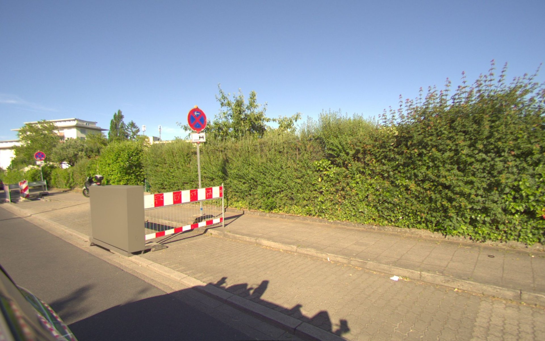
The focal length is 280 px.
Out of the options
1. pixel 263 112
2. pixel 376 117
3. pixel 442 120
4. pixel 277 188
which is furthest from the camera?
pixel 263 112

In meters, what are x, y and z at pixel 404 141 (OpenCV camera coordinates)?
(2.87, -0.58, 5.96)

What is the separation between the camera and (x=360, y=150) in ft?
21.1

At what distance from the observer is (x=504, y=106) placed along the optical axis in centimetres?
469

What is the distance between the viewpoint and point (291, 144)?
7932mm

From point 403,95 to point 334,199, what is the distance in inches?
108

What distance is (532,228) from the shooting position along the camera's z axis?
14.6 ft

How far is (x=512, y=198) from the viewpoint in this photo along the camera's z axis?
455 cm

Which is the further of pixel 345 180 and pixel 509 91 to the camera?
pixel 345 180

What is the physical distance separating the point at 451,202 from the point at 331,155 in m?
2.73

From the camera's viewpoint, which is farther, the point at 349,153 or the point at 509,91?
the point at 349,153

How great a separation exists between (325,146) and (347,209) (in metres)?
1.63

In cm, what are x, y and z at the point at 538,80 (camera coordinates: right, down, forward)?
(433, -138, 454)

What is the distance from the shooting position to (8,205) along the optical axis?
48.9 feet

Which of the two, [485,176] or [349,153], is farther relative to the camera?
[349,153]

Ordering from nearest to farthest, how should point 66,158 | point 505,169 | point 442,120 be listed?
point 505,169 → point 442,120 → point 66,158

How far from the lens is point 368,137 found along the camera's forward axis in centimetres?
618

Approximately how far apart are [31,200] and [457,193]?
21043 millimetres

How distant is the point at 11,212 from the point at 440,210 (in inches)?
601

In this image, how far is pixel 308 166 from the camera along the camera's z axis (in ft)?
24.1

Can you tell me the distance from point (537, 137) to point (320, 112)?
4.17 m

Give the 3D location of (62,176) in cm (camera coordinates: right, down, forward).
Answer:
(-1595, 52, 2197)

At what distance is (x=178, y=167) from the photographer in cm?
1115
